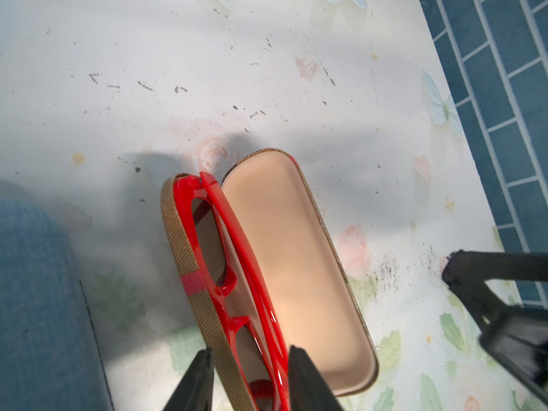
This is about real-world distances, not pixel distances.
Query: Give an estimate of the distance between the point at (x=115, y=302) and the point at (x=360, y=294).
Result: Close to 20.0 cm.
Query: What is the distance between the camera and the point at (x=180, y=364)?
Result: 13.3 cm from the camera.
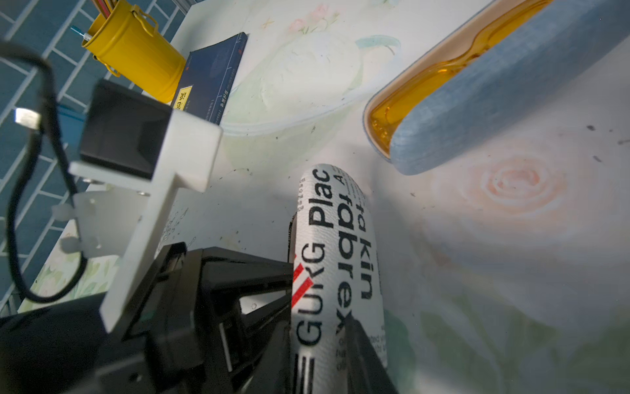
Query: Give an estimate of the distance between the point at (x=351, y=158) and the point at (x=302, y=210).
Result: Close to 11.4 cm.
Query: What is the distance between the camera and the point at (x=351, y=158)?
Result: 20.5 cm from the camera.
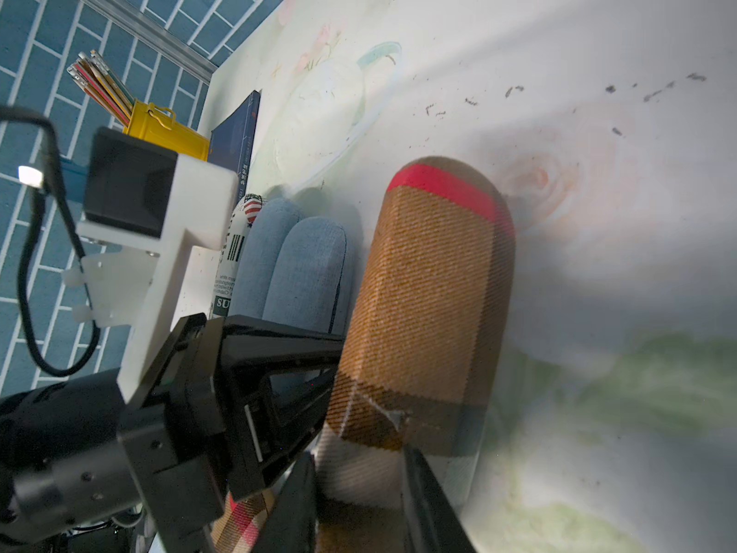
Query: Give an estimate of the distance between the point at (x=74, y=473) and the point at (x=243, y=102).
Result: Close to 45.8 cm.
Query: What is the distance between the camera and the point at (x=42, y=281)?
Result: 53.5 cm from the camera.
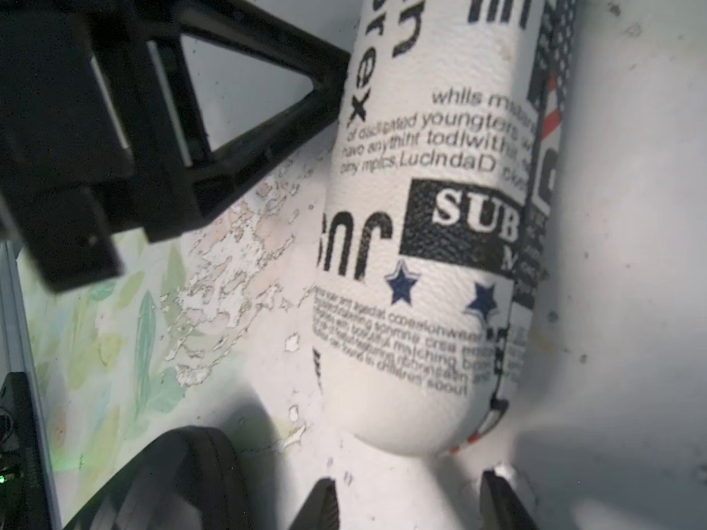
Query: Give an estimate of the distance between the point at (x=482, y=303) and the point at (x=79, y=340).
Result: Close to 32.5 cm.
Query: What is the distance between the camera and the point at (x=482, y=303)?
Result: 7.4 cm from the camera.
